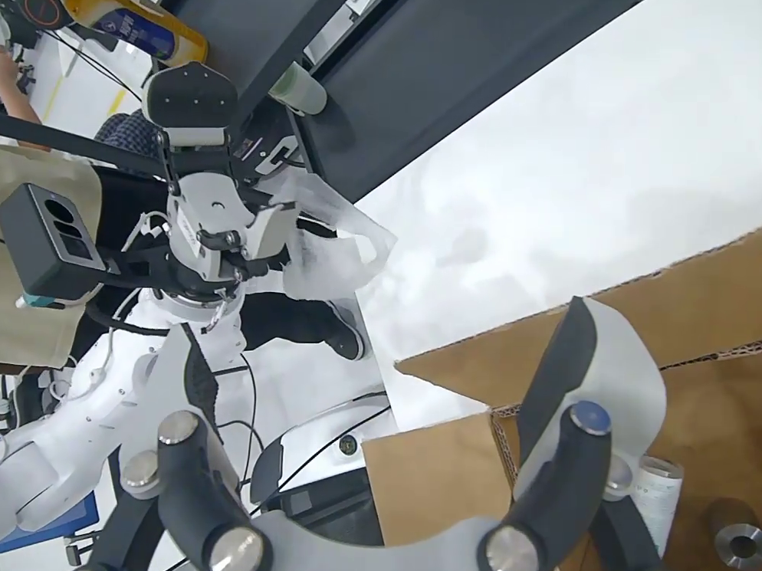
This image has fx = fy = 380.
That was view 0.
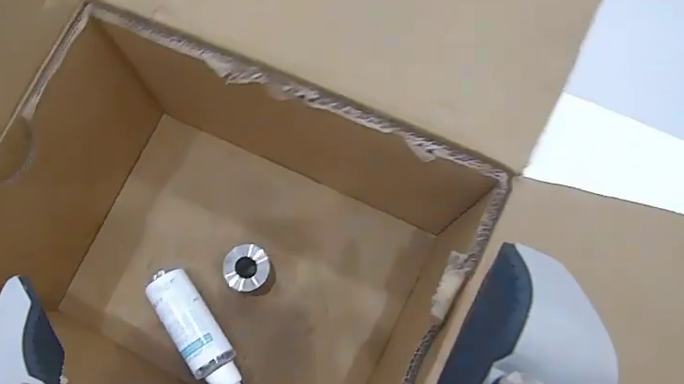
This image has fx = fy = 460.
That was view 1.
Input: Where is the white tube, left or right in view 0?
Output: right
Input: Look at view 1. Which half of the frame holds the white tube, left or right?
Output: left
